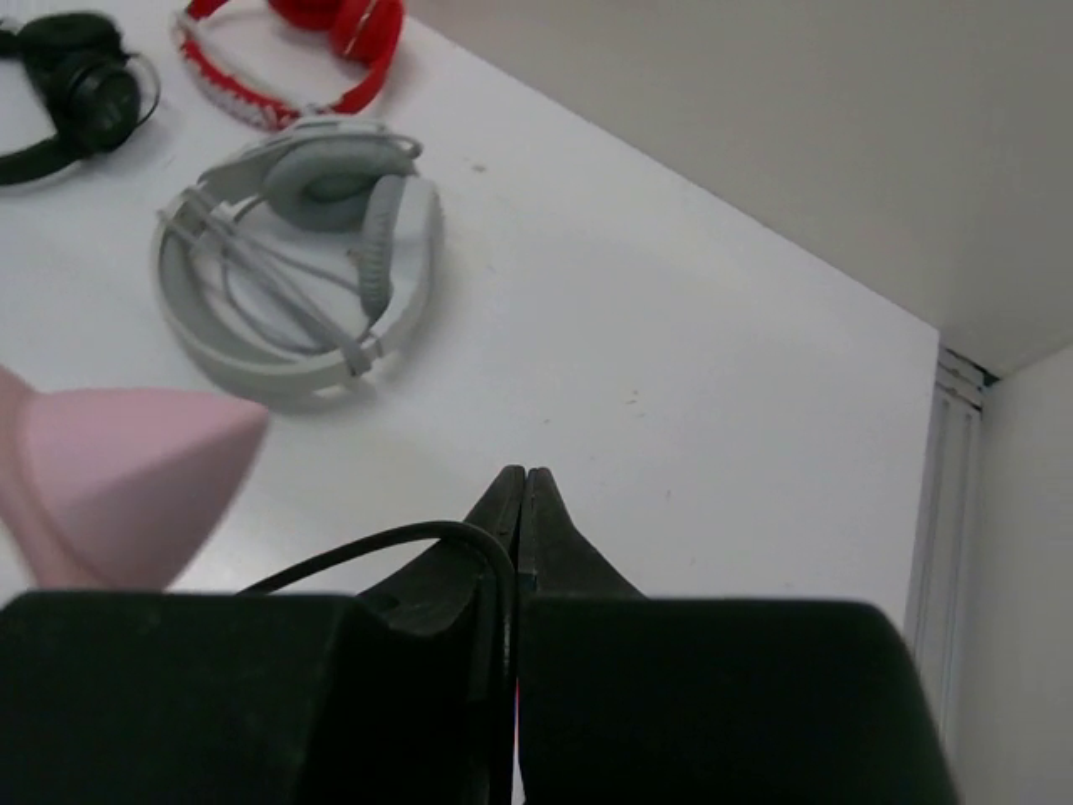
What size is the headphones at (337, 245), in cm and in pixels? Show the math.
Physical size ≈ 20.3 cm
Opposite edges: (172, 328), (436, 196)
Size in the image = sqrt((436 - 172)^2 + (328 - 196)^2) = 295 px
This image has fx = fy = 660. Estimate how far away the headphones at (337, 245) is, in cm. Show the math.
Distance = focal length * physical size / size in the image = 660 * 20.3 / 295 = 45.4 cm
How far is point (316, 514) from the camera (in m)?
0.452
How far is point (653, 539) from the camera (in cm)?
52.1
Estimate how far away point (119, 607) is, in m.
0.034
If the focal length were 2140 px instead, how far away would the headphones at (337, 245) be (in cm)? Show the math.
Distance = focal length * physical size / size in the image = 2140 * 20.3 / 295 = 147.3 cm
